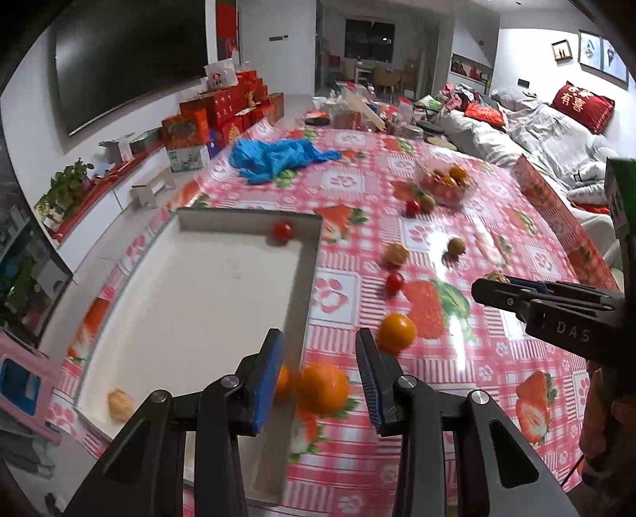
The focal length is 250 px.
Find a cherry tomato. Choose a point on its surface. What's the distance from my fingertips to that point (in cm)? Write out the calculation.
Where the fingertips would meet: pixel (320, 336), depth ~ 13.1 cm
Cherry tomato: pixel (394, 284), depth ~ 24.8 cm
Forward = object depth - fingertip depth = 24.8 - 13.1 = 11.7 cm
Right of the fingertips ~ 7.7 cm
Down from the fingertips ~ -2.2 cm
Total distance = sqrt(forward**2 + right**2 + down**2) = sqrt(11.7**2 + 7.7**2 + (-2.2)**2) = 14.2 cm
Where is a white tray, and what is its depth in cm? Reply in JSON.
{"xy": [199, 304], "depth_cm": 23.6}
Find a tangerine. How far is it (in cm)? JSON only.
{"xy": [396, 333], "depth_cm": 19.6}
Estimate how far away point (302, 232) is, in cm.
30.0
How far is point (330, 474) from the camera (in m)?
0.142
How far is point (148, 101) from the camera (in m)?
1.301
